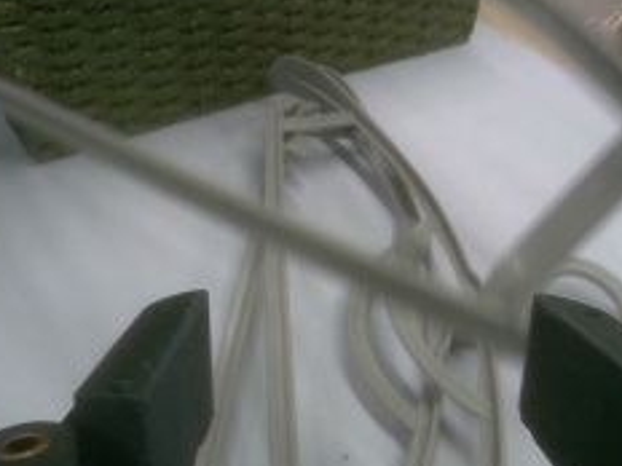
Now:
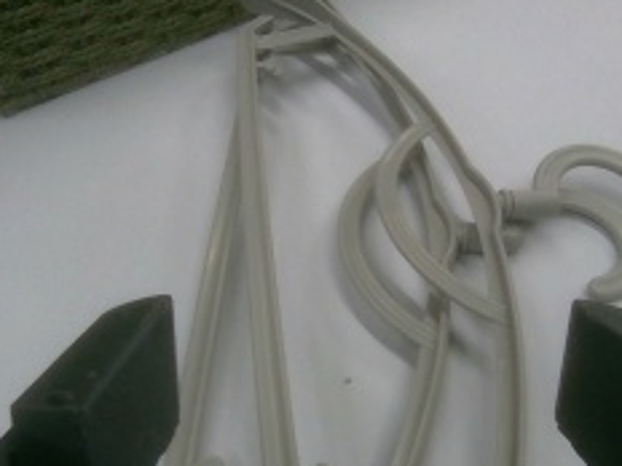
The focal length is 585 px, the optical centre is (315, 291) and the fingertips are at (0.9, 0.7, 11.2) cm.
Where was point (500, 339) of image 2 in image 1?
[485, 433]
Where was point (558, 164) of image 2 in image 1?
[548, 271]
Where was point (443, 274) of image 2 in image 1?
[438, 367]
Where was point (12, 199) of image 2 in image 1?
[43, 245]
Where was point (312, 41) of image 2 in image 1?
[333, 127]
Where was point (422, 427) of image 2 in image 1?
out of view
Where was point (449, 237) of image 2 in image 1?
[444, 333]
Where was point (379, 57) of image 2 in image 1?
[392, 148]
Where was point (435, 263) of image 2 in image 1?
[431, 356]
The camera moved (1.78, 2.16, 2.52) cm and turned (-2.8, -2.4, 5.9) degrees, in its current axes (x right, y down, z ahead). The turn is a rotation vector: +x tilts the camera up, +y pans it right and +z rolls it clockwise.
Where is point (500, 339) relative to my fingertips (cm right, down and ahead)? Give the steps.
In image 1: (485, 433)
Lens distortion: small
With the camera's turn undone = (485, 433) rotated by (2.8, 2.4, -5.9) degrees = (522, 385)
Shift in y = 385 - 339 = 46 px
Pixels from centre = 385 - 291 = 94 px
Depth = (focal length · move down - pixels from centre · move ahead) / shift = (585 · 2.16 - 94 · 2.52) / 46 = (1263.6 - 236.88) / 46 = 1026.72 / 46 = 22.3 cm
Right of the camera = (x - centre x) · depth / focal length = (500 - 315) · 22.3 / 585 = 7.1 cm
Down from the camera = (y - centre y) · depth / focal length = (339 - 291) · 22.3 / 585 = 1.8 cm
Offset = (right, down, depth) - fingertips = (7.1, 1.8, 22.3) - (0.9, 0.7, 11.2) = (6.2, 1.1, 11.1) cm
Would closing now pinch that exact spot? no
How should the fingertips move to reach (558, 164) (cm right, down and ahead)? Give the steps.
In image 1: (548, 271)
Lens distortion: small
With the camera's turn undone = (548, 271) rotated by (2.8, 2.4, -5.9) degrees = (573, 216)
Shift in y = 216 - 164 = 52 px
Pixels from centre = 216 - 291 = -75 px
Depth = (focal length · move down - pixels from centre · move ahead) / shift = (585 · 2.16 - (-75) · 2.52) / 52 = (1263.6 - (-189)) / 52 = 1452.6 / 52 = 27.9 cm
Right of the camera = (x - centre x) · depth / focal length = (558 - 315) · 27.9 / 585 = 11.6 cm
Down from the camera = (y - centre y) · depth / focal length = (164 - 291) · 27.9 / 585 = -6.1 cm
Offset = (right, down, depth) - fingertips = (11.6, -6.1, 27.9) - (0.9, 0.7, 11.2) = (10.7, -6.8, 16.7) cm
Would closing now pinch that exact spot? no
